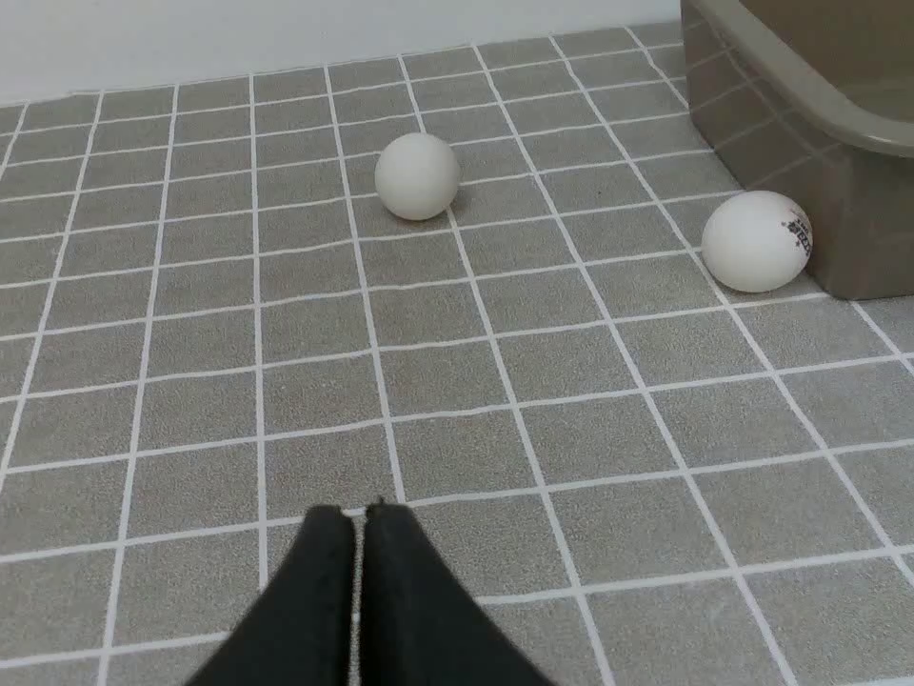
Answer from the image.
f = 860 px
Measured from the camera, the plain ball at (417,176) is 15.4 in away.
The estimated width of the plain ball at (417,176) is 1.6 in.
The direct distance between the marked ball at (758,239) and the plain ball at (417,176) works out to 5.6 in.
